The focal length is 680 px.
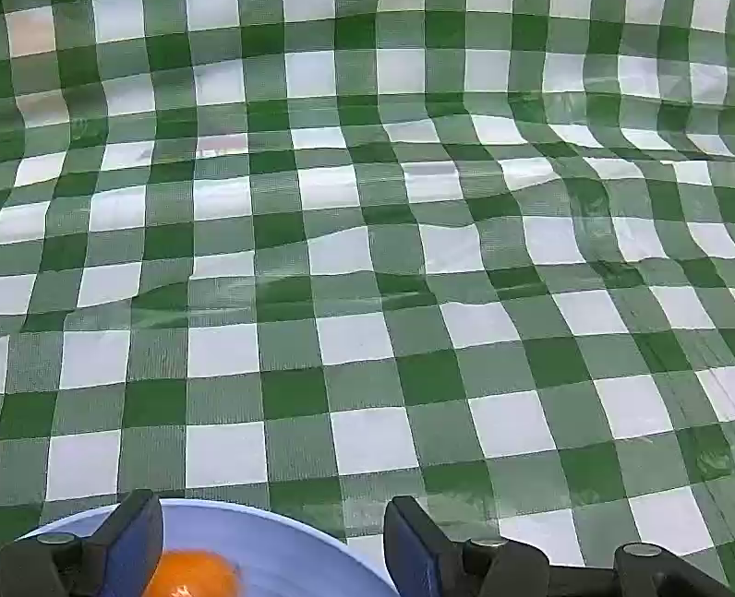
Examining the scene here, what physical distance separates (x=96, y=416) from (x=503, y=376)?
18.2 centimetres

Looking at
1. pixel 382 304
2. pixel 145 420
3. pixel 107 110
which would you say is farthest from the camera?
pixel 107 110

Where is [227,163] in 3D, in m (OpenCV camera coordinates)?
(-0.084, -0.083, 0.410)

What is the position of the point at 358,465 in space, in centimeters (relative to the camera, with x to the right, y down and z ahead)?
(-0.3, 6.7, 27.2)

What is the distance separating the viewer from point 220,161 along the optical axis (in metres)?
0.413

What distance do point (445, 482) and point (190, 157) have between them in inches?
10.29

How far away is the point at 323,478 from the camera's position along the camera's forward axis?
267 millimetres

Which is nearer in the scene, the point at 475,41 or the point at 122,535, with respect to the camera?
the point at 122,535

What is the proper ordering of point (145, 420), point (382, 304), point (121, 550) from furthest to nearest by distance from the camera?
point (382, 304), point (145, 420), point (121, 550)

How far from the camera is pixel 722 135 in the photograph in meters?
0.491

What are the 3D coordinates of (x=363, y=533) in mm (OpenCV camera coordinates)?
(0, 89, 251)

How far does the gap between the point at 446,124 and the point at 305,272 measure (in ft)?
0.562

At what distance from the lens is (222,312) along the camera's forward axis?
0.329m

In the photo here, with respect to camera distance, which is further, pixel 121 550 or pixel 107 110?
pixel 107 110

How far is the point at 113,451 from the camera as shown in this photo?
269 mm

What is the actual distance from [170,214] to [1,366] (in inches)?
5.22

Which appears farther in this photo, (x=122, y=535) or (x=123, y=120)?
(x=123, y=120)

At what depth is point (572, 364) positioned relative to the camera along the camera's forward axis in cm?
31.5

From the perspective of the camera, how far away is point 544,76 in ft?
1.541

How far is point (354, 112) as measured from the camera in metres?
0.460

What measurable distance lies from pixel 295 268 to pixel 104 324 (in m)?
0.100

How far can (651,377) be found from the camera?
311 mm
